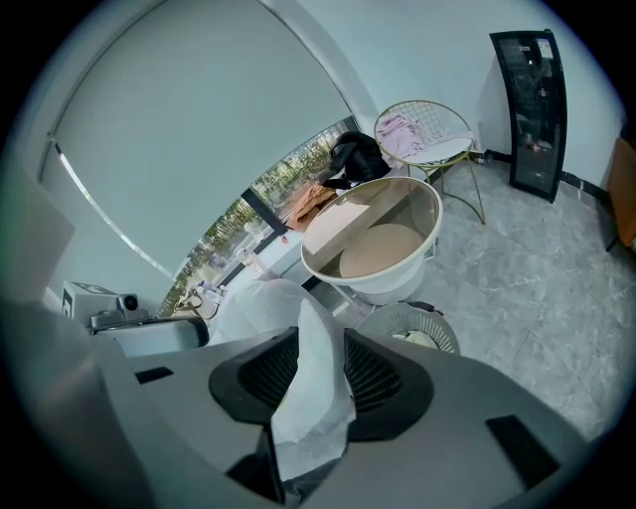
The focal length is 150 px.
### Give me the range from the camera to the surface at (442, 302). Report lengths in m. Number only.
0.59

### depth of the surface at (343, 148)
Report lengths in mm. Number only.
733

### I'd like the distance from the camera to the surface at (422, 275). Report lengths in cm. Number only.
67

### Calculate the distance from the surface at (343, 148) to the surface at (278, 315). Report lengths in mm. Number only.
948

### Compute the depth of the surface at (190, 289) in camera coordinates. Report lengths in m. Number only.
0.97

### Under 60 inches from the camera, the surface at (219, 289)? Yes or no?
Yes.

